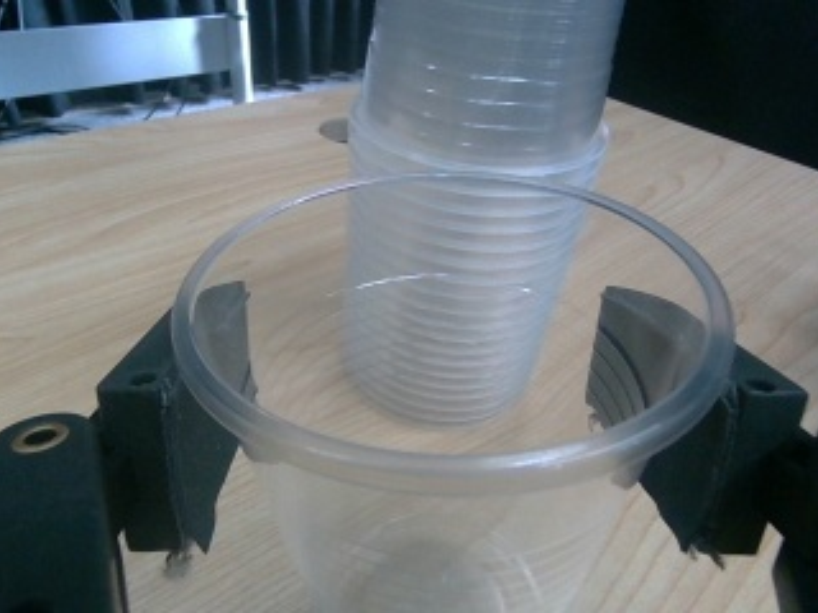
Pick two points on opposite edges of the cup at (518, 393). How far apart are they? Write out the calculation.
Physical size ≈ 6.4 cm
Endpoints: (195, 393), (717, 393)
Apparent size = 717 - 195 = 522 px
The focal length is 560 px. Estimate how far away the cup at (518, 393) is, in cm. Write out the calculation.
Distance from the camera = focal length × physical size / apparent size = 560 × 6.4 / 522 = 6.9 cm
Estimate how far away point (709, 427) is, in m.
0.07
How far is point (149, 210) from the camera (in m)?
0.28
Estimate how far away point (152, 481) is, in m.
0.07
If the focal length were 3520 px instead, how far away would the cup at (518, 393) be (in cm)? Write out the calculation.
Distance from the camera = focal length × physical size / apparent size = 3520 × 6.4 / 522 = 43.2 cm
